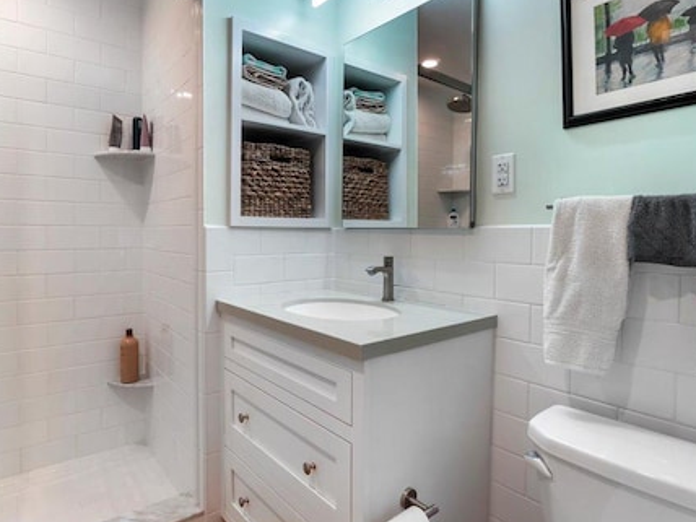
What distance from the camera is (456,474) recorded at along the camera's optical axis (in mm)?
1199

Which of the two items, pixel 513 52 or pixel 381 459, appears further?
pixel 513 52

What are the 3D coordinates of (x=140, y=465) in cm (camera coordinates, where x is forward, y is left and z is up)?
(201, 100, -97)

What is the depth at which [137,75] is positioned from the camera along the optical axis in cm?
208

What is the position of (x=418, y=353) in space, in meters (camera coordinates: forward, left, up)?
(1.08, -0.18, -0.23)

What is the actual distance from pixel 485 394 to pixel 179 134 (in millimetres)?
1493

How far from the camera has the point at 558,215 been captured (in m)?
1.03

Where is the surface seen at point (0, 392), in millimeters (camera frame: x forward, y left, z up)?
(1841, 1571, -590)

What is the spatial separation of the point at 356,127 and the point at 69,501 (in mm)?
1954

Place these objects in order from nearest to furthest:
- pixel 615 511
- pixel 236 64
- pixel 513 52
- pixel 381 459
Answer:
pixel 615 511
pixel 381 459
pixel 513 52
pixel 236 64

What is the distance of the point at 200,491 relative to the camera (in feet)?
5.17

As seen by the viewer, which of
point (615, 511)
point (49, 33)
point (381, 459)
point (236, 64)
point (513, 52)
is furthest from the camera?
point (49, 33)

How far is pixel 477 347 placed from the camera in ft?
4.04

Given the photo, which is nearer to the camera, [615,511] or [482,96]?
[615,511]

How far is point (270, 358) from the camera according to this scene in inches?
50.1

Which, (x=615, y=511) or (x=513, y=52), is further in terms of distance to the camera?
(x=513, y=52)

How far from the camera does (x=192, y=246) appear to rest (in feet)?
5.19

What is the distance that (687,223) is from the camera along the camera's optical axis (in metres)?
0.87

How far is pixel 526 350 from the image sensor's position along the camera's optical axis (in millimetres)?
1218

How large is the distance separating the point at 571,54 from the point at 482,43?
29cm

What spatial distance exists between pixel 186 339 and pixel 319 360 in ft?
2.75

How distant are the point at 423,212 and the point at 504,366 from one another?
22.0 inches

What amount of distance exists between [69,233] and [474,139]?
6.19 ft
